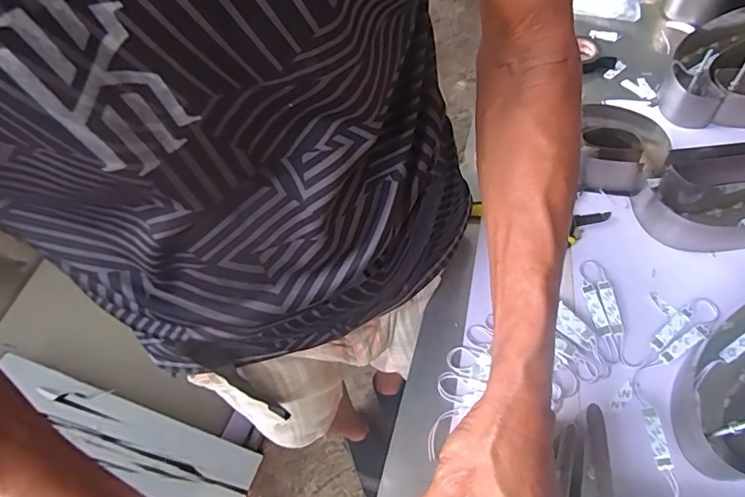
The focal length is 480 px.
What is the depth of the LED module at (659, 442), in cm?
40.4
